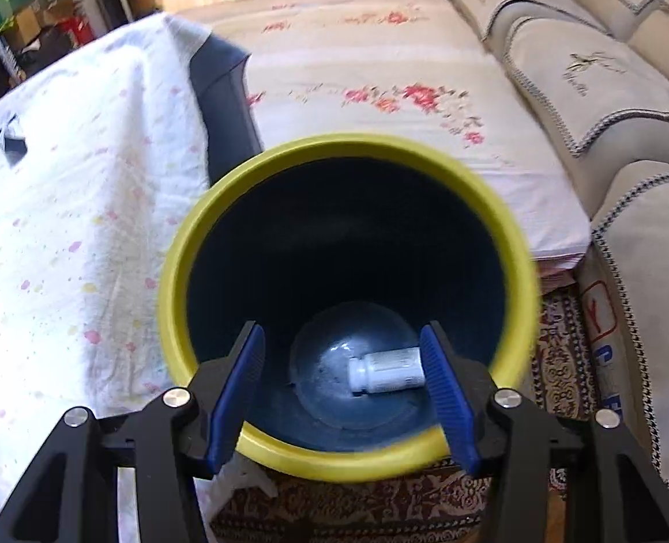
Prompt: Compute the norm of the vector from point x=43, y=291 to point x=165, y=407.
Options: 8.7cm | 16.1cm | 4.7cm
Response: 16.1cm

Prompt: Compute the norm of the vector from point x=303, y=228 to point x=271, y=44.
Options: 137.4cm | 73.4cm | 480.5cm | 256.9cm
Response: 137.4cm

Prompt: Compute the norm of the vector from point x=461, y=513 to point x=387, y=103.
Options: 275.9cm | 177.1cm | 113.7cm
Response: 113.7cm

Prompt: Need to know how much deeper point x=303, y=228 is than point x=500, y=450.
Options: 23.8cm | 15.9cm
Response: 23.8cm

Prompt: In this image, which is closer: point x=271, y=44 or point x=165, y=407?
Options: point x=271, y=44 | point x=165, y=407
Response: point x=165, y=407

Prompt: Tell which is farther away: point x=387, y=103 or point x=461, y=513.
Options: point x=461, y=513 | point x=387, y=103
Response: point x=387, y=103

